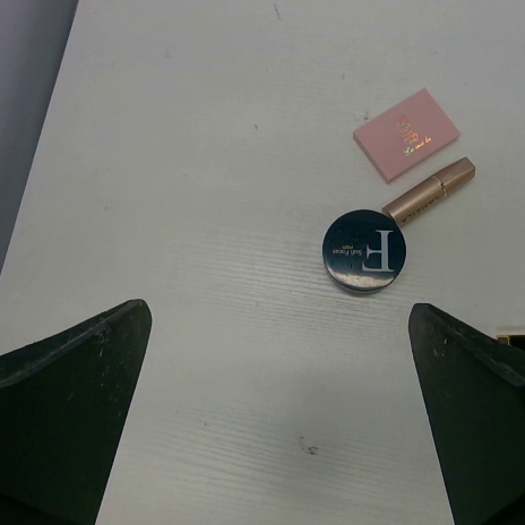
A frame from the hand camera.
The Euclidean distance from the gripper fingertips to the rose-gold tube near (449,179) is 9.8in.
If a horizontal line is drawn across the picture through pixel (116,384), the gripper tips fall above it.
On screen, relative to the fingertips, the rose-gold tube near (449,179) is higher.
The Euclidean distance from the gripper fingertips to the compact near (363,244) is 7.7in.
